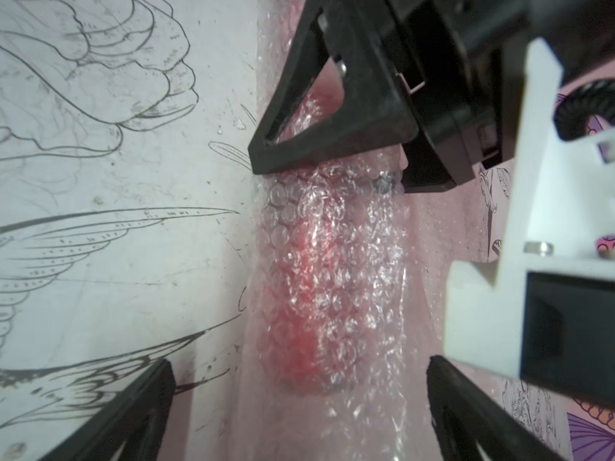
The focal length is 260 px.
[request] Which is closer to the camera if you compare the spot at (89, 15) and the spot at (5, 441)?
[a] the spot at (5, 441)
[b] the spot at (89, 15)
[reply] a
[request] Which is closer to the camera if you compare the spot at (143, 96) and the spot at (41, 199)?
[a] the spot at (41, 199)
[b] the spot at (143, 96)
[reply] a
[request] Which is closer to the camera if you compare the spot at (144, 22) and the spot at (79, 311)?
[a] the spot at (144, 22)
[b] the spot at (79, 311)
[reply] b
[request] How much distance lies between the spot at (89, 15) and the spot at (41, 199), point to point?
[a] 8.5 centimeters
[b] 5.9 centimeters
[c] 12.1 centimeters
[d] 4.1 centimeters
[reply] a
